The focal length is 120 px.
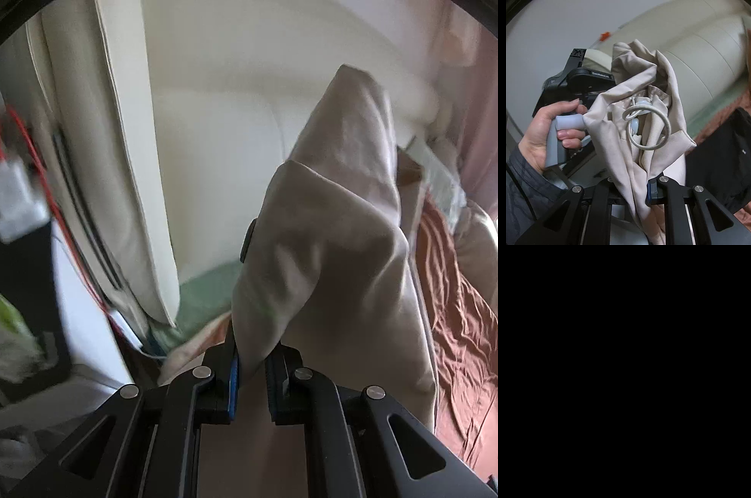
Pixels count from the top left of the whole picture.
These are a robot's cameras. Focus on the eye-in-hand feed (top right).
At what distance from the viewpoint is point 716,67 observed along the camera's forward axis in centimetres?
36.8

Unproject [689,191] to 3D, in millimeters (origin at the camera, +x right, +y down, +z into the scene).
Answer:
(43, 50, 65)

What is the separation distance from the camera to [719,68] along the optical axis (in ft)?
1.199

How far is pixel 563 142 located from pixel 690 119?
1.395ft

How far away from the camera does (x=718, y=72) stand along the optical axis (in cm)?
36.8

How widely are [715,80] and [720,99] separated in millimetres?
86

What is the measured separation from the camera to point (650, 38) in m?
0.419

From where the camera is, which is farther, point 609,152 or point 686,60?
point 686,60

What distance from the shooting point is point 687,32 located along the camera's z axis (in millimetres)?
395

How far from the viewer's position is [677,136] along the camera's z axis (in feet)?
0.279

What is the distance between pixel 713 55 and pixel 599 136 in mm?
599

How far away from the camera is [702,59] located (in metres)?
0.384

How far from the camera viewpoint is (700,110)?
40.1 centimetres

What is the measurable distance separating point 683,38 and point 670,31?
0.229 ft

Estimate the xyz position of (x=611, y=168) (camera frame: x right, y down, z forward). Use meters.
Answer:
(-0.011, 0.029, 0.070)

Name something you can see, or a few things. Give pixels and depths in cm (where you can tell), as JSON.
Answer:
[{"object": "looped drawstring", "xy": [648, 130]}, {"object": "cream padded headboard", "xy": [704, 62], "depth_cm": 38.0}, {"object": "beige garment", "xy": [638, 105]}]

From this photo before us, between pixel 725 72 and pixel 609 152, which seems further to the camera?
pixel 725 72

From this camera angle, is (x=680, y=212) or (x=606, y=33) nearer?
(x=680, y=212)
